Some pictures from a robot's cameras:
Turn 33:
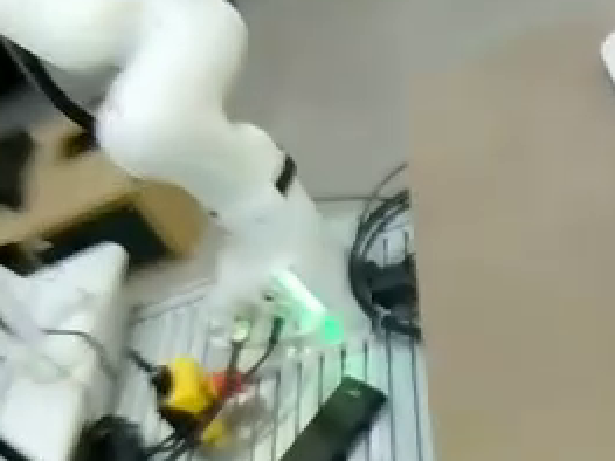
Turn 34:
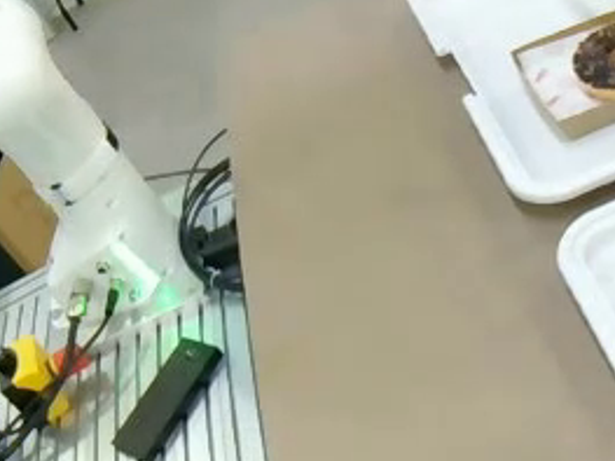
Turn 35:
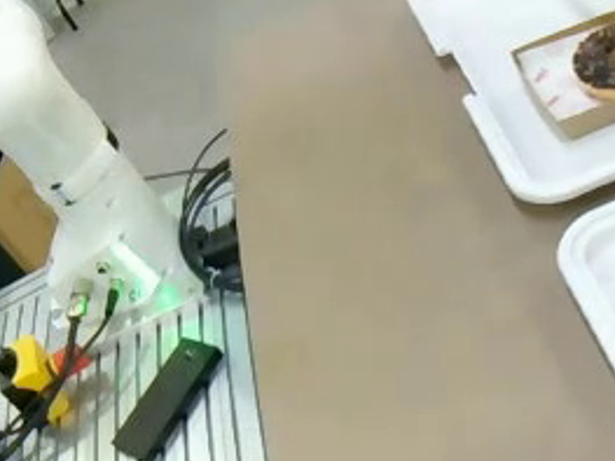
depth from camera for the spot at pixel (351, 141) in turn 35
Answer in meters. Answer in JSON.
{"answer_m": 0.855}
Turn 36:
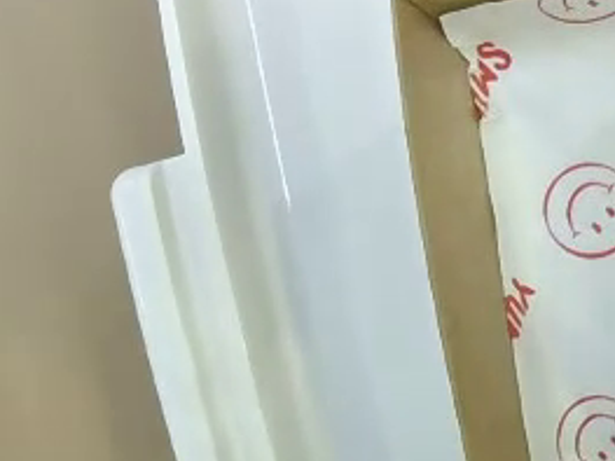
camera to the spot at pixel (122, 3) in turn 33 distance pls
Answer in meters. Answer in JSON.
{"answer_m": 0.835}
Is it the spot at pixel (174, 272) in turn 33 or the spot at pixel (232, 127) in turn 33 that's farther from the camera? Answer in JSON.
{"answer": "spot at pixel (174, 272) in turn 33"}
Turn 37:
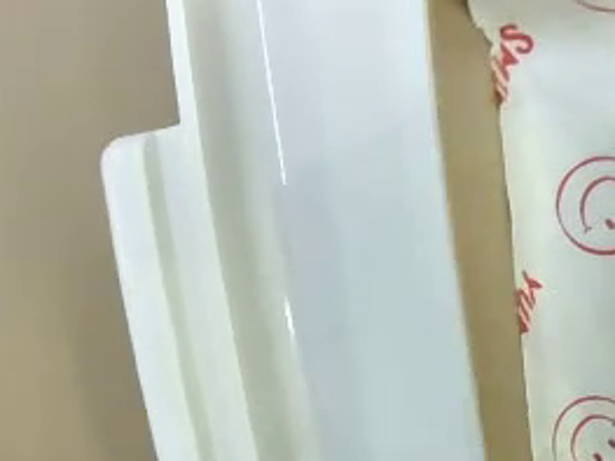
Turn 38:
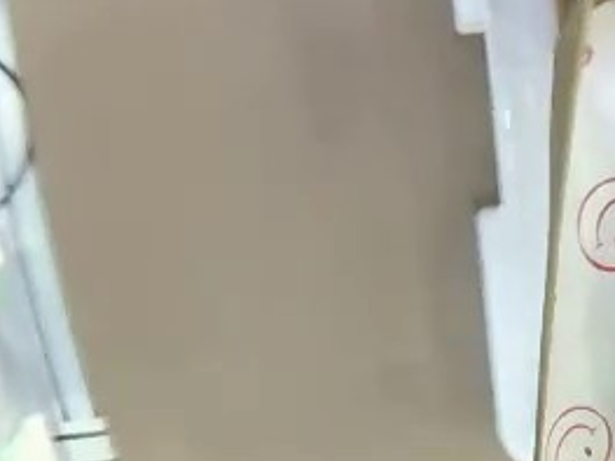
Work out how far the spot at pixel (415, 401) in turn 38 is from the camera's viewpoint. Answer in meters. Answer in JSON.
{"answer_m": 0.528}
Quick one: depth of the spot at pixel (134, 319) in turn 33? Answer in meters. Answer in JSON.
{"answer_m": 1.258}
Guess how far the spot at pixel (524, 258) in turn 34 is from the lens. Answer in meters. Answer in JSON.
{"answer_m": 0.644}
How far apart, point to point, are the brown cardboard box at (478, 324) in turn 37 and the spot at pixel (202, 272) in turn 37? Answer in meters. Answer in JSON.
{"answer_m": 0.050}
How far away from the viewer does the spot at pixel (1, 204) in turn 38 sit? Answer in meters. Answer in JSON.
{"answer_m": 0.666}
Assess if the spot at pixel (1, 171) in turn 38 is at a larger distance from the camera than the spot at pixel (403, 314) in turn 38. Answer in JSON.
{"answer": true}
